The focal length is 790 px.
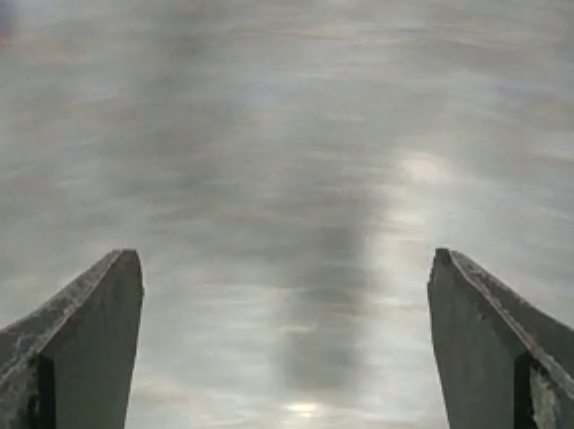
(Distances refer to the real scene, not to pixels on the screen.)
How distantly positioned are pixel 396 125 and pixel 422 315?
8.2 cm

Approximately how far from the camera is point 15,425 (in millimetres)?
83

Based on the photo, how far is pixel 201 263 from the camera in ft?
1.230

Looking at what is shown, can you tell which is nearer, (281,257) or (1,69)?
(281,257)

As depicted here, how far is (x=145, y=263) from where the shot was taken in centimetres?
38.8

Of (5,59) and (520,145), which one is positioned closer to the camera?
(520,145)

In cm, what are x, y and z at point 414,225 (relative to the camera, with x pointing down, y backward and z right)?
(0.4, -33.4, 5.4)

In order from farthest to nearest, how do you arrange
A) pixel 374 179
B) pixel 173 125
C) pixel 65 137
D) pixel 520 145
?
pixel 65 137 → pixel 173 125 → pixel 374 179 → pixel 520 145

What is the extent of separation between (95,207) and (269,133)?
0.103 metres

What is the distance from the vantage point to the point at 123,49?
0.400 metres

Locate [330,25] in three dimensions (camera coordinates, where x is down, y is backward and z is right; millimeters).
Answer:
(-87, -354, 20)

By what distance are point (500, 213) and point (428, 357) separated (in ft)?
0.220

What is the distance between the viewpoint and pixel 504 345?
3.90 inches

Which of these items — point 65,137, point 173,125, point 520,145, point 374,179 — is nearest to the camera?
point 520,145

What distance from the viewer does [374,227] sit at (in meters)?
0.341

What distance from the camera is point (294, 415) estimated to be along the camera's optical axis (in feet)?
1.155

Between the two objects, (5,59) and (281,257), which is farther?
(5,59)

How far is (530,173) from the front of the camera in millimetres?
315

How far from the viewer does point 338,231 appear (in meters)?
0.347

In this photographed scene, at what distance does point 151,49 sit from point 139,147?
0.164ft

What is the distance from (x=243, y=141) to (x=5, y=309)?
6.50 inches

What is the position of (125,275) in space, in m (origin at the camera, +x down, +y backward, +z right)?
(0.010, -0.136, -0.028)

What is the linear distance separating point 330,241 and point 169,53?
127 millimetres
